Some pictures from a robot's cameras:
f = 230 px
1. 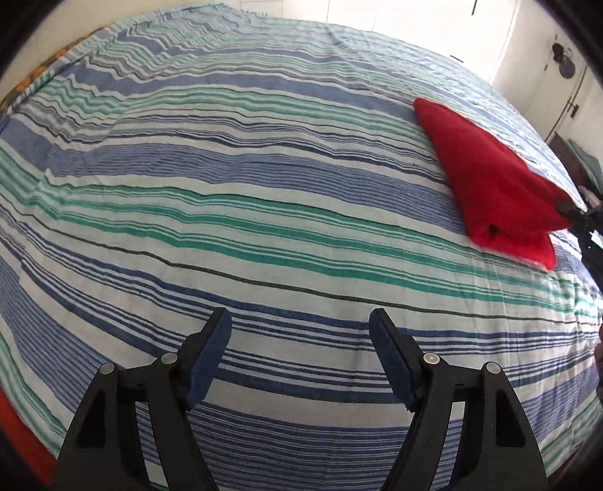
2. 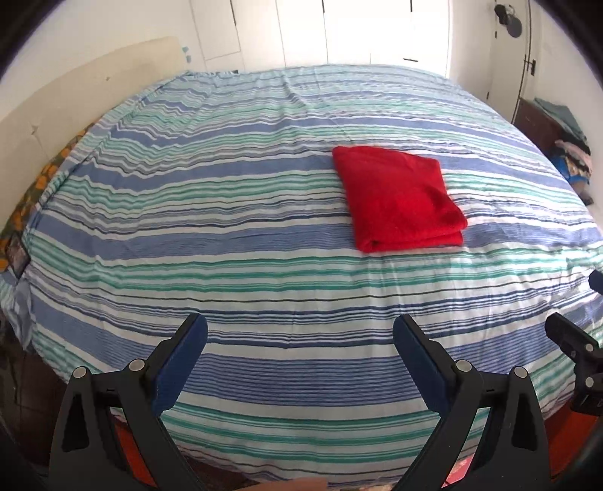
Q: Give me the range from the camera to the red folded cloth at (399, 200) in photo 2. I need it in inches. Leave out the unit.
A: 12.7
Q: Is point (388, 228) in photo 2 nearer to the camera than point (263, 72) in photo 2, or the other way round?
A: point (388, 228) in photo 2
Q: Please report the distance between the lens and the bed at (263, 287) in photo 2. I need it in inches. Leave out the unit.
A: 11.7
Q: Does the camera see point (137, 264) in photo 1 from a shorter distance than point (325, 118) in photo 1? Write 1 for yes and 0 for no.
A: 1
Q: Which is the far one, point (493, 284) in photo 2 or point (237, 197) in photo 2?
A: point (237, 197) in photo 2
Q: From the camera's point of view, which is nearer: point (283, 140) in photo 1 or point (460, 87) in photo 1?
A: point (283, 140) in photo 1
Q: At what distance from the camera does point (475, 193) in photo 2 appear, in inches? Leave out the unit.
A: 14.5
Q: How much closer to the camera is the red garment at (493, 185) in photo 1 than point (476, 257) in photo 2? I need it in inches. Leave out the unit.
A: 4.8
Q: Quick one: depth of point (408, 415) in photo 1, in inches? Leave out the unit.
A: 4.1
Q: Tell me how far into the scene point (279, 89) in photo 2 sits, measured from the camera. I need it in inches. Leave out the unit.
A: 33.8
